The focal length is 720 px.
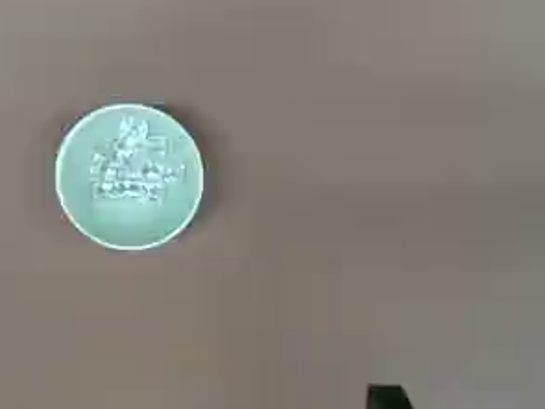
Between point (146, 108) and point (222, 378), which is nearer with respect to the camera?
point (146, 108)

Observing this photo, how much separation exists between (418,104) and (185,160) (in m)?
0.207

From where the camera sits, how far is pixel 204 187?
635 mm

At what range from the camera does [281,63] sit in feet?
2.018

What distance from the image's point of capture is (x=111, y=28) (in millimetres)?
597

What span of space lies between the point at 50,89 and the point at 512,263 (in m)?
0.438

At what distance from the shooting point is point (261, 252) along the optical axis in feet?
2.134

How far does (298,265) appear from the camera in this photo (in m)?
0.656

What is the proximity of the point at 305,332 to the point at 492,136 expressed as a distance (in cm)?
24.0

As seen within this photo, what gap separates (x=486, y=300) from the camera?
0.676 metres

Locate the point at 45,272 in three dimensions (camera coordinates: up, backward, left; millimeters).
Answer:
(-62, -639, 207)

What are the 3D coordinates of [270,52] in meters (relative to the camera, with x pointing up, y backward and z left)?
(0.130, -0.612, 0.003)

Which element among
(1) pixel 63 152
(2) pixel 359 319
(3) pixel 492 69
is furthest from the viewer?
(2) pixel 359 319

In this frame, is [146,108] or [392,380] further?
[392,380]

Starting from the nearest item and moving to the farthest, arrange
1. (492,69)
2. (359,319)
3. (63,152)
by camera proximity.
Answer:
(63,152) → (492,69) → (359,319)

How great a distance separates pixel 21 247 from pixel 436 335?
1.268 ft

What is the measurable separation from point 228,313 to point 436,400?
21.1 centimetres

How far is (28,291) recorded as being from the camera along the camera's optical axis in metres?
0.642

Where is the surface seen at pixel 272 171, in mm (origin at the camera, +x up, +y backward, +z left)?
(30, -635, 1)

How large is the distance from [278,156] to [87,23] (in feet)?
0.659

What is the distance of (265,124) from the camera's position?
0.625 metres

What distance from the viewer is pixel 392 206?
25.59 inches

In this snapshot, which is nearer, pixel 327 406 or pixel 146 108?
pixel 146 108
